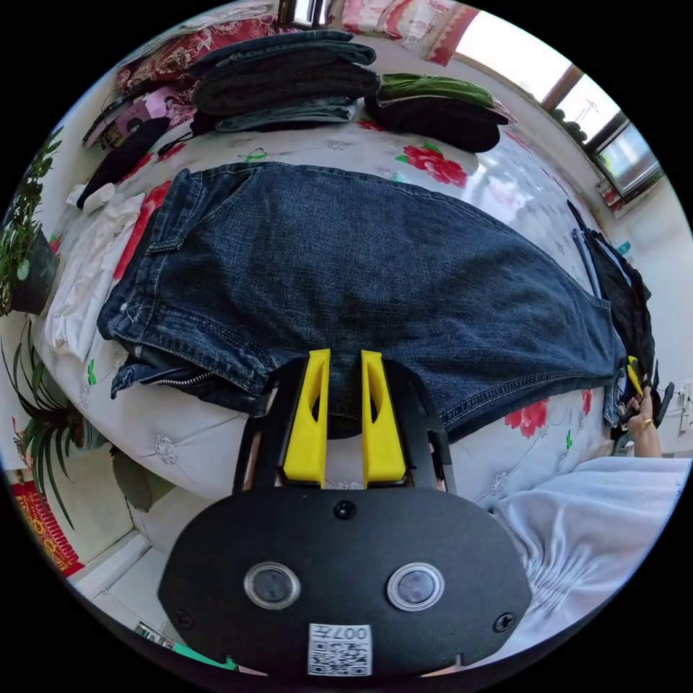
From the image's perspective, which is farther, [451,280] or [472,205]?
[472,205]

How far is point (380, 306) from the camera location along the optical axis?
0.181 m

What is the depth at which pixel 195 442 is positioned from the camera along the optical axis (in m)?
0.153

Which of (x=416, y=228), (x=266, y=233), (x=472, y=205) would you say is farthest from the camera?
(x=472, y=205)

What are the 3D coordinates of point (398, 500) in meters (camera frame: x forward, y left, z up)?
(0.048, -0.014, -0.042)

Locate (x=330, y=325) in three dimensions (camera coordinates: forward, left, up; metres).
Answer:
(0.174, 0.015, 0.023)

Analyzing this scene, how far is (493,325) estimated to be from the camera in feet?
0.650

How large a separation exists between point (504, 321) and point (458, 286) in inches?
2.98

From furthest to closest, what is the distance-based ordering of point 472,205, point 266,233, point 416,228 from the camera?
point 472,205
point 416,228
point 266,233

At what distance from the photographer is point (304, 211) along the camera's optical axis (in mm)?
174

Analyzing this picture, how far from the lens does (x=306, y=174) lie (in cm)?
18.7

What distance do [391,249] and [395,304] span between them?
0.063 metres

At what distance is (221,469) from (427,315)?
25.2cm

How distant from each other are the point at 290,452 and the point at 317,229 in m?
0.189

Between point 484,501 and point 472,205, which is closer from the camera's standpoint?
point 484,501

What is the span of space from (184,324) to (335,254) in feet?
0.498

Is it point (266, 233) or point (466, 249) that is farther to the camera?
point (466, 249)

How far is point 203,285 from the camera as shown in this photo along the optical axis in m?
0.153

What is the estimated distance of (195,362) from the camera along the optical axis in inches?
5.33

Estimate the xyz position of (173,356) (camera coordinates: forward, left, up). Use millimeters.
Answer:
(138, 153, -3)

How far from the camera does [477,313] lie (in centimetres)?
20.0

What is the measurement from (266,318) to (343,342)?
7.0 cm

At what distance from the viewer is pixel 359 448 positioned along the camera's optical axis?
0.575 feet
